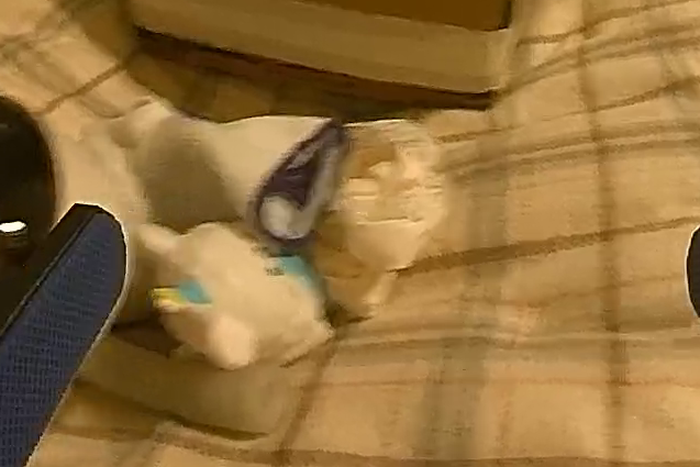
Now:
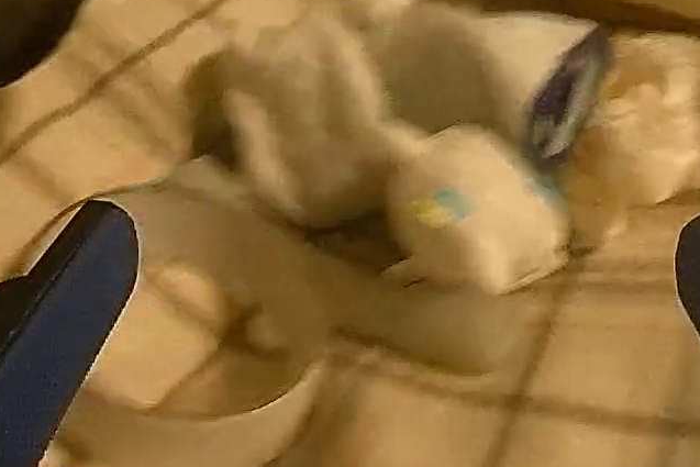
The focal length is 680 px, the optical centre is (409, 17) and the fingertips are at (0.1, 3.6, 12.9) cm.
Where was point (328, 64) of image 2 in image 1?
[100, 178]
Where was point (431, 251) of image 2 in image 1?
[189, 333]
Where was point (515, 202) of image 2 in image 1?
[260, 284]
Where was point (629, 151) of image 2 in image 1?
[366, 225]
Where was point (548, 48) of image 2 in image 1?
[276, 145]
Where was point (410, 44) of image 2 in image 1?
[160, 155]
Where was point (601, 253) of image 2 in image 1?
[369, 319]
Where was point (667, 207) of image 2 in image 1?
[425, 271]
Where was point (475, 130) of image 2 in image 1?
[220, 225]
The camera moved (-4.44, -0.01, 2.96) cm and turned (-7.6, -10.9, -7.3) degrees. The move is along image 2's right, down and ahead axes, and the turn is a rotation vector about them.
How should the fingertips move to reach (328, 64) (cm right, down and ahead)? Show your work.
Match in image 1: (100, 178)
Lens distortion: too large to triangulate
Depth ≈ 21.0 cm
Right of the camera = (x − centre x) × depth / focal length = (328 − 409) × 21.0 / 680 = -2.5 cm
Down from the camera = (y − centre y) × depth / focal length = (64 − 17) × 21.0 / 680 = 1.5 cm
Offset = (right, down, depth) − fingertips = (-2.5, 1.5, 21.0) − (0.1, 3.6, 12.9) = (-2.6, -2.1, 8.1) cm
Between the fingers? no
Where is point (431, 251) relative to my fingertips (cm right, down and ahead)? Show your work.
Match in image 1: (189, 333)
Lens distortion: too large to triangulate
Depth ≈ 17.0 cm
Right of the camera ≈ 0.6 cm
Down from the camera ≈ 6.1 cm
Offset = (right, down, depth) − fingertips = (0.6, 6.1, 17.0) − (0.1, 3.6, 12.9) = (0.5, 2.5, 4.1) cm
Between the fingers? no
